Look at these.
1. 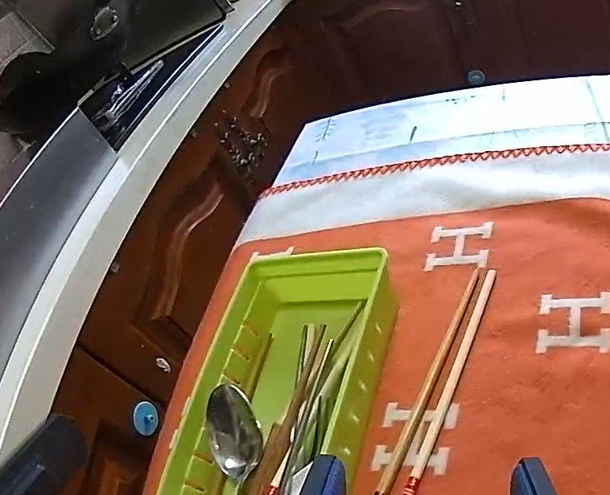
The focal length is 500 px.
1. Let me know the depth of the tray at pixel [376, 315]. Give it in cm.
30.4 centimetres
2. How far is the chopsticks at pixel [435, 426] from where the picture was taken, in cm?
26.4 centimetres
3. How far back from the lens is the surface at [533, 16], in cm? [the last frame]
85.4 centimetres
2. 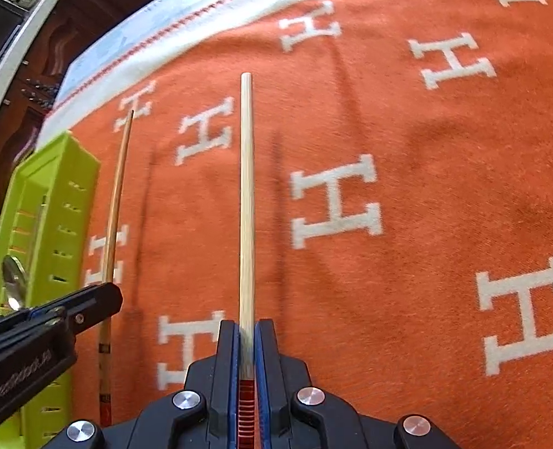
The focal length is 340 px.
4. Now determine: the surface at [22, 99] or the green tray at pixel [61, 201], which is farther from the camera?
The surface at [22, 99]
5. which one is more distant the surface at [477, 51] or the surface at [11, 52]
The surface at [11, 52]
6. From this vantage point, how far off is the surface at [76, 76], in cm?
42.2 centimetres
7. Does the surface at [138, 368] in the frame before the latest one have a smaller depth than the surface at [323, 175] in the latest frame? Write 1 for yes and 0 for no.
0
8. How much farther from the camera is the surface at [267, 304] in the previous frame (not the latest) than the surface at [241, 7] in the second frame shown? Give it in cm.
11.2 centimetres
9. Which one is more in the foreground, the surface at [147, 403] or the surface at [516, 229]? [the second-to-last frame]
The surface at [516, 229]
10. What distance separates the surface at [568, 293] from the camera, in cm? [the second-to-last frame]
28.4 centimetres
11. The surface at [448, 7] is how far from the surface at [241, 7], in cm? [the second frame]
18.5 centimetres
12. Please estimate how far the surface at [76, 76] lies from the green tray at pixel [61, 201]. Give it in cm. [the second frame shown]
31.1 centimetres
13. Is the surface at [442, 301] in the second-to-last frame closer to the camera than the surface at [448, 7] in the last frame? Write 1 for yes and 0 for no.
0
